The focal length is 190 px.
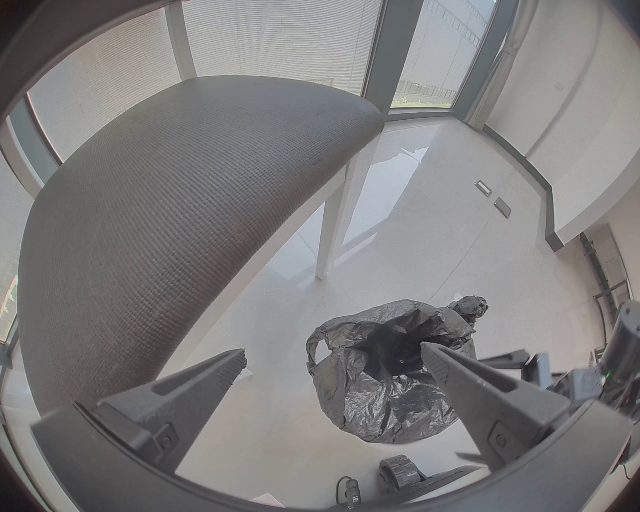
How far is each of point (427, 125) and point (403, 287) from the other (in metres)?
1.44

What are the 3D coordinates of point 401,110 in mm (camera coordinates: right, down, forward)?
(582, -1051, 1077)

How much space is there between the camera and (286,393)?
0.40m

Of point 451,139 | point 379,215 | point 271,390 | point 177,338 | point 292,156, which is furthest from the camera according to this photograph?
point 451,139

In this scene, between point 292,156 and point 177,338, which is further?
point 292,156

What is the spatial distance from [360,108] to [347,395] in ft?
1.07

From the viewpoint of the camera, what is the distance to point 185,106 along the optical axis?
12.1 centimetres

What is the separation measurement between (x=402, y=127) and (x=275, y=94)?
1335 millimetres

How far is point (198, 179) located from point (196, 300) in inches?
2.18

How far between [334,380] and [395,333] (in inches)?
4.93

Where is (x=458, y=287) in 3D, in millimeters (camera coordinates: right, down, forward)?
(484, 112, 560)

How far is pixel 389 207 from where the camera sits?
0.69 m

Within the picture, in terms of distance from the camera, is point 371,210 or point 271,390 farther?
point 371,210

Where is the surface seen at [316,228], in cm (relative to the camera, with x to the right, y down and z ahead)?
(-1.2, -9.2, 62.3)

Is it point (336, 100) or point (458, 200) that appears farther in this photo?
point (458, 200)

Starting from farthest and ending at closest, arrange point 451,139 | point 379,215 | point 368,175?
1. point 451,139
2. point 368,175
3. point 379,215

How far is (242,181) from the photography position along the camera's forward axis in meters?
0.08

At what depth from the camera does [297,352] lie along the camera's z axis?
444mm

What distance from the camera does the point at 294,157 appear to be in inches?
3.73

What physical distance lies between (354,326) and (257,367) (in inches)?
12.50

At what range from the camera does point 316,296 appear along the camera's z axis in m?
0.51

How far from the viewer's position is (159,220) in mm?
67

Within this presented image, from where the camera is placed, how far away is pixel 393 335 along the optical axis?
27.7 cm
